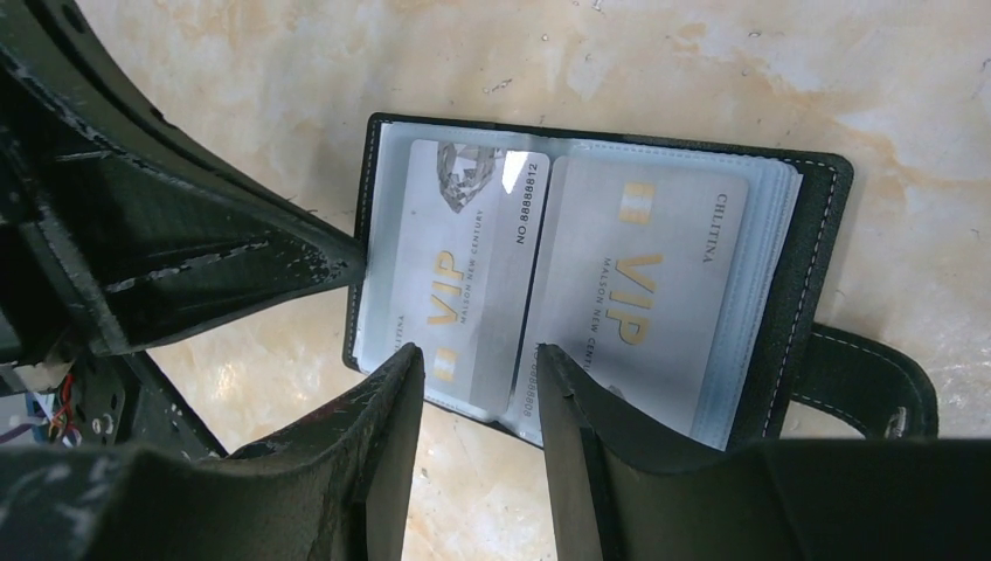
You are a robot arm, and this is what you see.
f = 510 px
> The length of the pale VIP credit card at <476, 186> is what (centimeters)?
8.6 cm
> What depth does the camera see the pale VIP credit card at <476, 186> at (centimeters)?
16.7 cm
